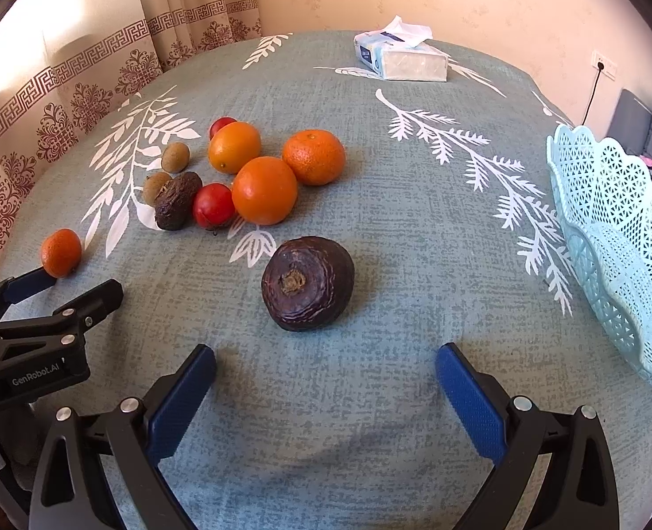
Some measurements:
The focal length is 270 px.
<question>From the point at [537, 227], how far is the dark purple wrinkled fruit at [308, 283]?</question>
<answer>roughly 0.156 m</answer>
<question>What distance separates the point at [537, 227] from the camera?</question>
<answer>Approximately 0.141 m.</answer>
<question>Identify the one closer to the camera: the point at [223, 89] or the tissue box at [403, 58].</question>
<answer>The tissue box at [403, 58] is closest.</answer>
<question>How far into the scene is the dark purple wrinkled fruit at [308, 283], counting from the camera?</question>
<answer>It's roughly 0.106 m from the lens.</answer>
<question>I want to know how far the point at [326, 360] is from the camera.</question>
<answer>It's about 0.107 m away.</answer>
<question>how far is the point at [237, 492] from the tissue box at [403, 58] in real life</question>
<answer>They're about 0.396 m apart.</answer>
